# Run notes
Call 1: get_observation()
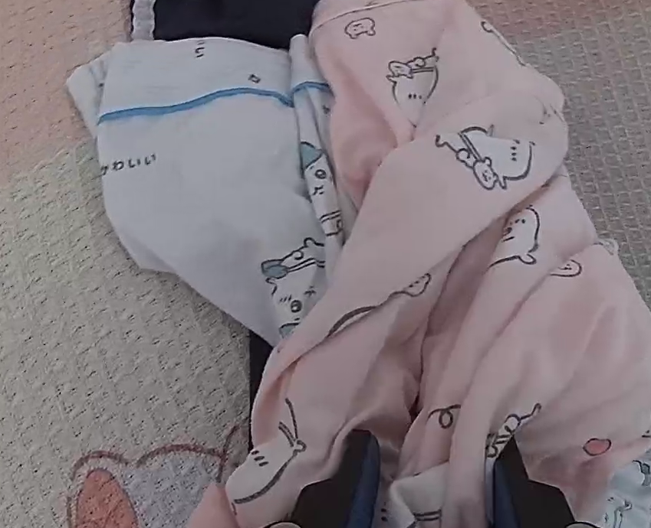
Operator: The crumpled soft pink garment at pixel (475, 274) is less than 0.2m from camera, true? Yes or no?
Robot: yes
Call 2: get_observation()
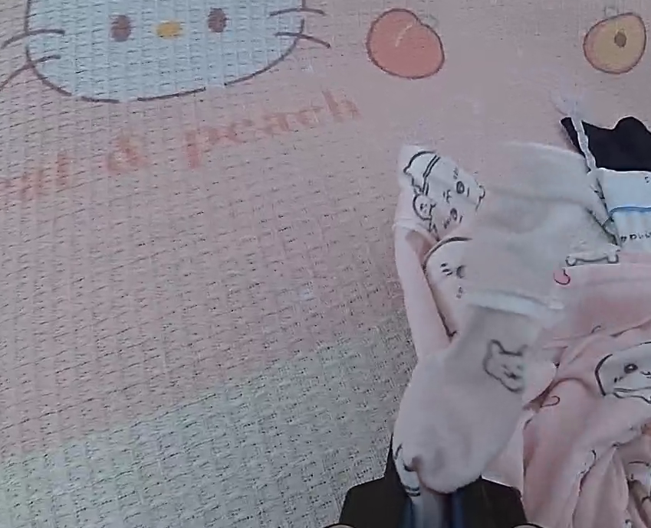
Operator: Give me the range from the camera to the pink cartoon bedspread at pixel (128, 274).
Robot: 0.191m
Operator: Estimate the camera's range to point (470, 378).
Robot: 0.089m
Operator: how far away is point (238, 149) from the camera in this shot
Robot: 0.231m
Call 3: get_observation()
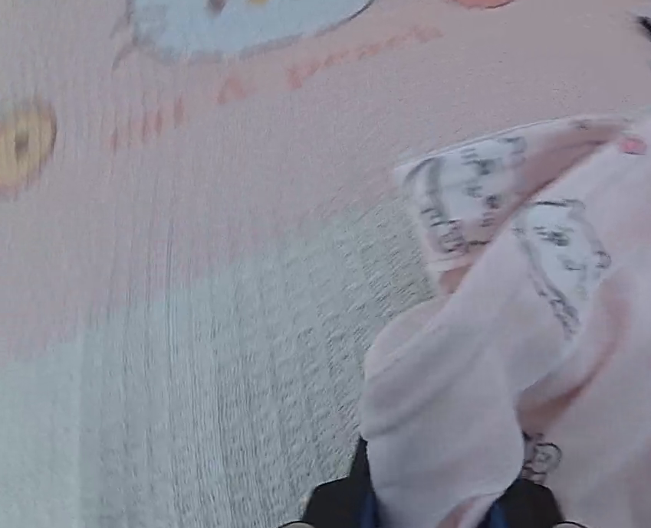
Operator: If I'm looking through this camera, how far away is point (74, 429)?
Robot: 0.155m
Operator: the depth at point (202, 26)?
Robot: 0.275m
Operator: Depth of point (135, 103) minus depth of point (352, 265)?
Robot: 0.087m
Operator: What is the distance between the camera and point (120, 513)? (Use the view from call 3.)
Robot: 0.130m
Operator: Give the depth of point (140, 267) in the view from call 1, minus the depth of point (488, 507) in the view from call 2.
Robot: 0.068m
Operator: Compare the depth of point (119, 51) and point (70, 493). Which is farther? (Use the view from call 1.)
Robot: point (119, 51)
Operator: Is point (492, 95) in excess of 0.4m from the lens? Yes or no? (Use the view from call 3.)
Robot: no
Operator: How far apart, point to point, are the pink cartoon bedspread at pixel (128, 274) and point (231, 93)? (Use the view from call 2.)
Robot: 0.112m
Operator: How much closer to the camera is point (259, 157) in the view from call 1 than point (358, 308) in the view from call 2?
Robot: 0.042m
